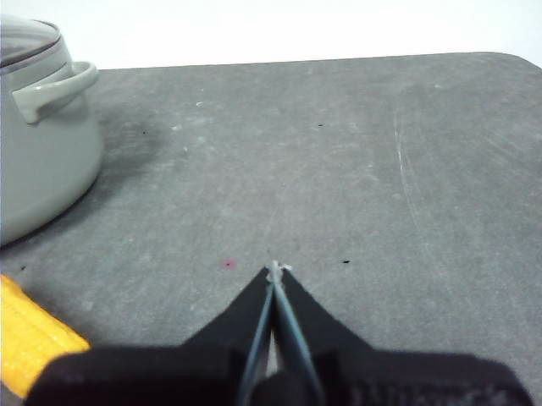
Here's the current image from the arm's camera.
1. If you covered the half of the photo that does show the pot at column 52, row 139, which half would stay visible, right or left?
right
2. To protect a centred gripper from the corn, on which side should a bumper pad go, left or right?
left
3. If the arm jogs its gripper a bit to the left in the camera image, does that move it away from or toward the corn?
toward
